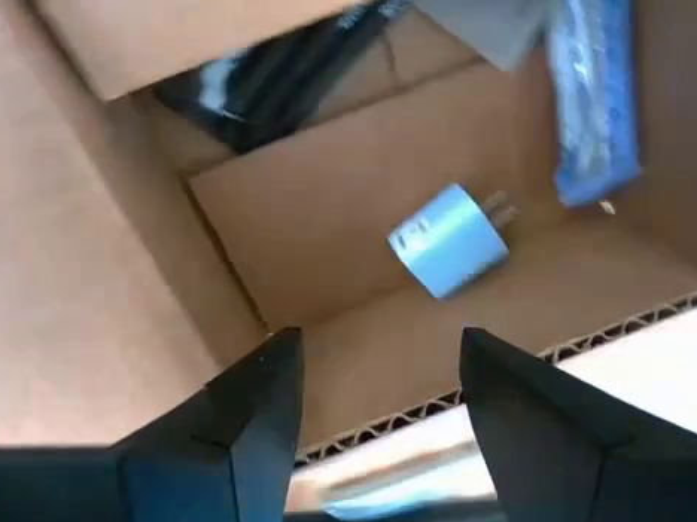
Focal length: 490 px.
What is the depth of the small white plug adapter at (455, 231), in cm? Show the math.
True span ≈ 4.8 cm
Endpoints: (429, 199), (487, 271)
Span in pixels = √((487 − 429)² + (271 − 199)²) = 92 px
Distance from the camera = focal length × true span / span in pixels = 490 × 4.8 / 92 = 25.6 cm
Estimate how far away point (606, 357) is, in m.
0.345
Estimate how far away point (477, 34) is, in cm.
20.7
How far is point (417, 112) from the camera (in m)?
0.226
